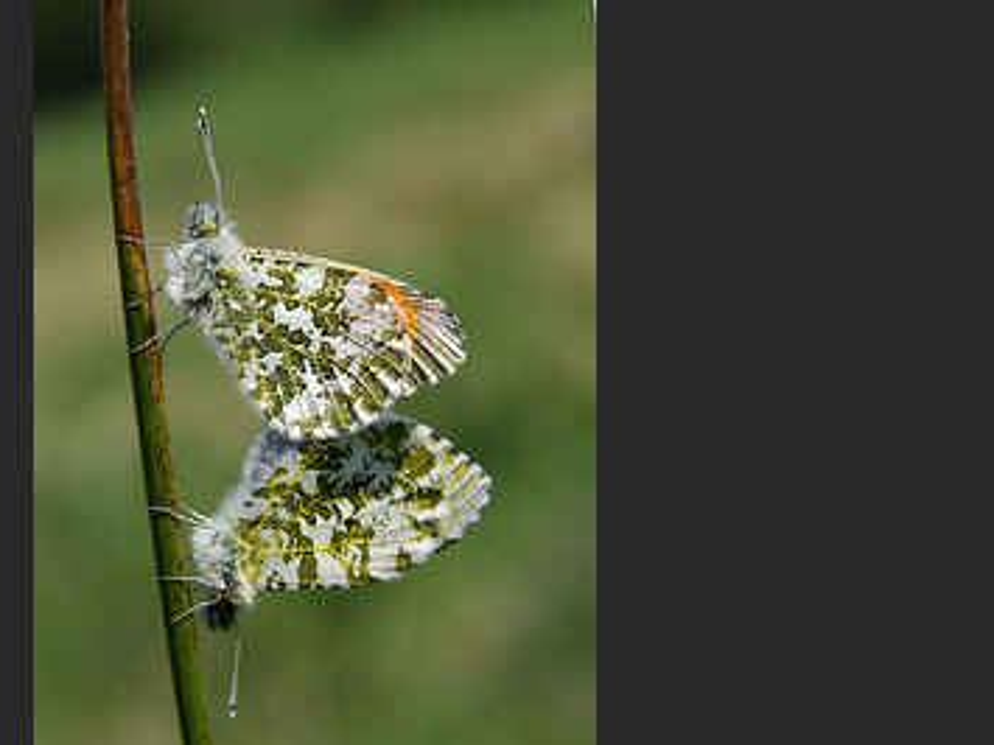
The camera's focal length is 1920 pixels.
How long is the butterfly at (306,326)? Give it in inches. Roughly is fine. Answer in JSON.
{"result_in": 1}
